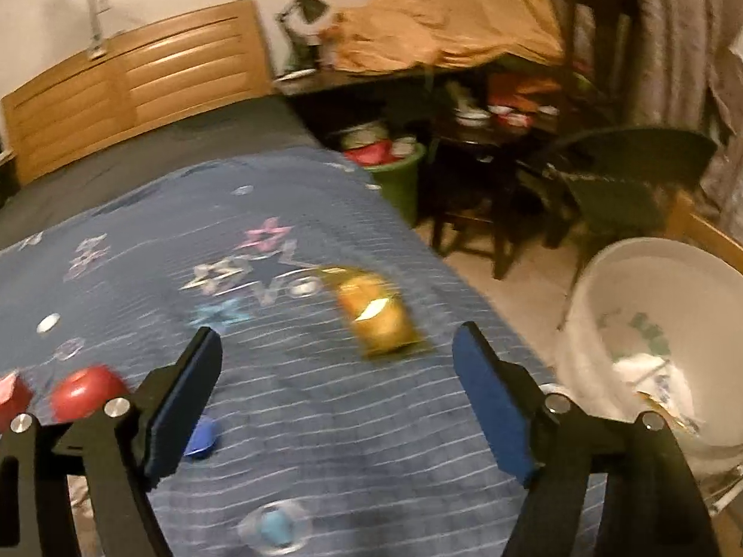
The gold wrapper @ (373, 307) — how wide is it in reality? 4.7 centimeters
Between the green bucket @ (396, 180) and the gold wrapper @ (373, 307), which is further from where the shot was taken? The green bucket
Please tell me the depth of the blue bedspread @ (383, 452) as seen from the camera. 20.5 centimeters
